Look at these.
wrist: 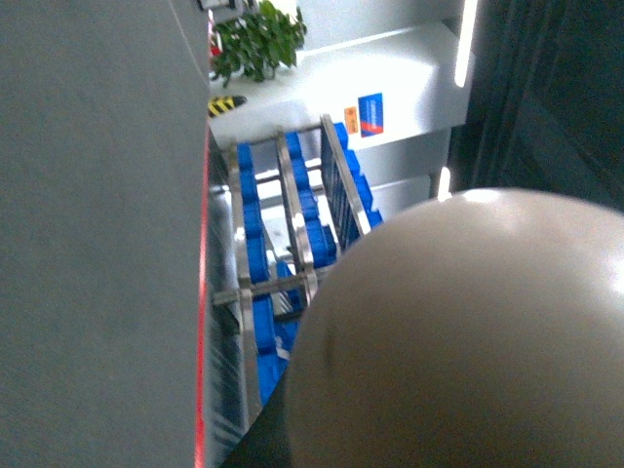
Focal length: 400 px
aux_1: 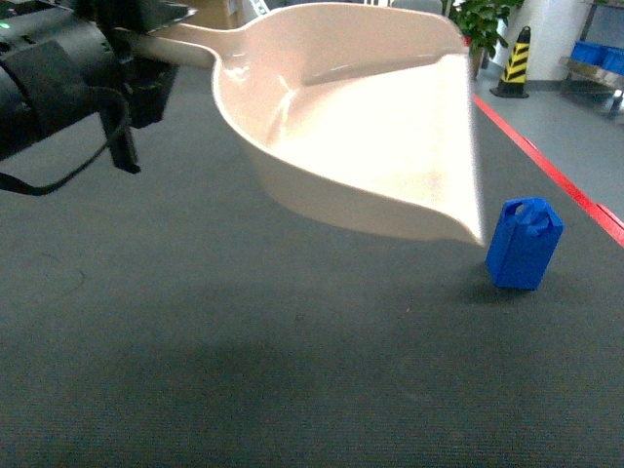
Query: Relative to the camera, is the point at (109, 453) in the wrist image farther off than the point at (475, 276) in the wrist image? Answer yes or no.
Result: yes
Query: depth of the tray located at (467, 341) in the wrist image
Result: 75 mm
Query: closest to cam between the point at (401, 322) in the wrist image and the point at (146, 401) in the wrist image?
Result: the point at (401, 322) in the wrist image
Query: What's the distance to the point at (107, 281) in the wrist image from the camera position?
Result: 450 mm
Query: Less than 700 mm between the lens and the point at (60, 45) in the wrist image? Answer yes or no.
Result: yes
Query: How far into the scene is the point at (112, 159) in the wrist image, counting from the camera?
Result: 534 mm
